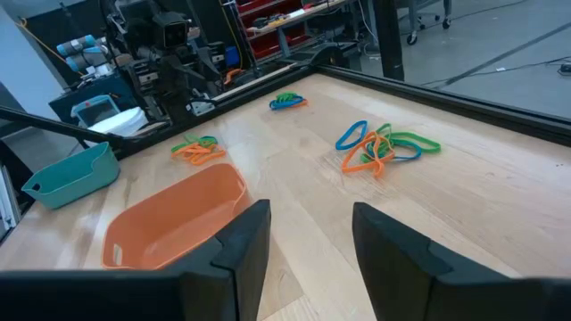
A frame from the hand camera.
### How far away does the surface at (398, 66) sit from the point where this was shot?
190 centimeters

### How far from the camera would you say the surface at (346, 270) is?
25 centimeters

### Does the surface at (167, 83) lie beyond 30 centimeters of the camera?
Yes

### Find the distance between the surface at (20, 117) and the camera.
59 centimeters

